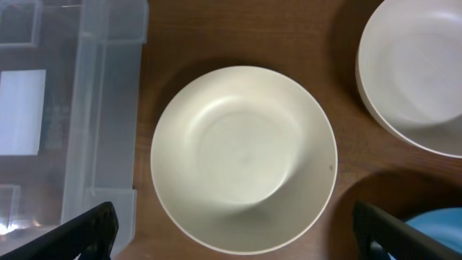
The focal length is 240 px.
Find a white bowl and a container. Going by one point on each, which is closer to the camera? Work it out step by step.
White bowl: at (244, 148), depth ≈ 30.2 cm
Container: at (73, 40), depth ≈ 34.3 cm
Compare the depths: 30.2 < 34.3
Answer: white bowl
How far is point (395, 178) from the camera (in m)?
0.280
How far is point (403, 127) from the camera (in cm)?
28.6
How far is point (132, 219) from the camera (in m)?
0.304
